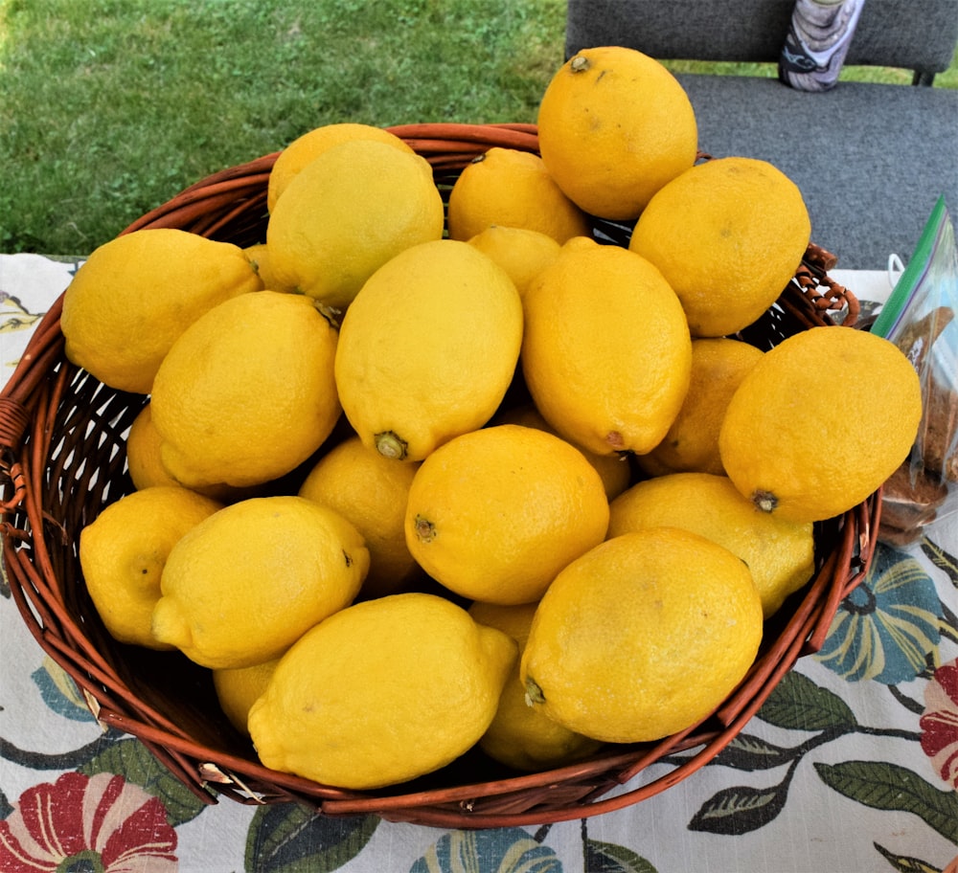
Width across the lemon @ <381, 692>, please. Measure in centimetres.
Approximately 6.0cm.
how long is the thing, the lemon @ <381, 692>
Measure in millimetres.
Around 92mm long.
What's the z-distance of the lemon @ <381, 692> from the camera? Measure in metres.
Estimated at 0.390m.
